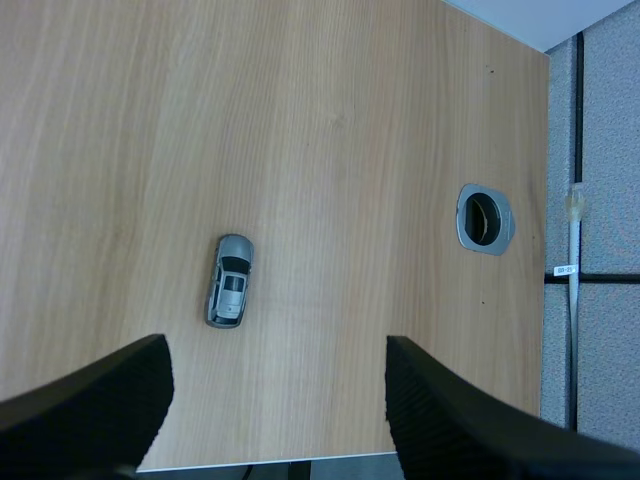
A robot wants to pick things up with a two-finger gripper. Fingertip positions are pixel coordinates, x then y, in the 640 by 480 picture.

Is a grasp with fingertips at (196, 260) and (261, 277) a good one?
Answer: Yes

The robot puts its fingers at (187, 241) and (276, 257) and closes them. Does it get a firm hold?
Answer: Yes

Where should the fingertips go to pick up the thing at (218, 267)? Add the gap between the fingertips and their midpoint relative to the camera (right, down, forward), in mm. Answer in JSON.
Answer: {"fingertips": [[195, 275], [258, 285]], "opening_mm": 48, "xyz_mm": [-70, 27, 288]}

